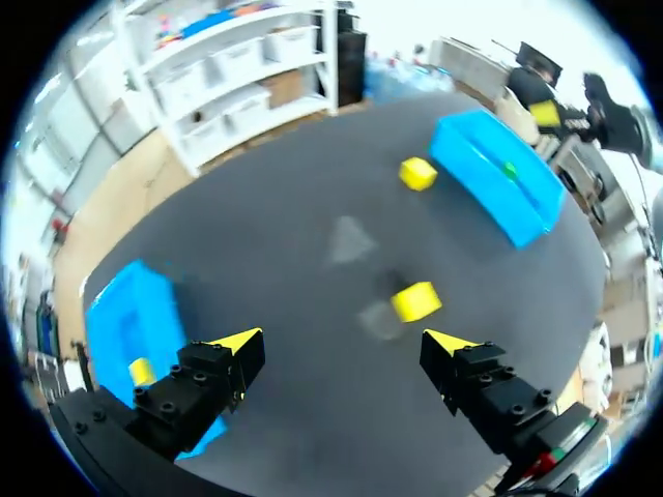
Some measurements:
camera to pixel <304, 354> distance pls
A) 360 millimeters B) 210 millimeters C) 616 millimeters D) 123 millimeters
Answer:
B) 210 millimeters
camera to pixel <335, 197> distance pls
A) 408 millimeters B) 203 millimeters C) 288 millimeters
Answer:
C) 288 millimeters
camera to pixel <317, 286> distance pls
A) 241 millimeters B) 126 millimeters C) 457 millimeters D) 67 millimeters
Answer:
A) 241 millimeters
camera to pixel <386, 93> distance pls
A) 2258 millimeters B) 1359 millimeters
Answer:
B) 1359 millimeters
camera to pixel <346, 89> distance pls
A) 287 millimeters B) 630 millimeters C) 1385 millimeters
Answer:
C) 1385 millimeters
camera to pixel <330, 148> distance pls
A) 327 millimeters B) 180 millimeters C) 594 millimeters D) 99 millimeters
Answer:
A) 327 millimeters
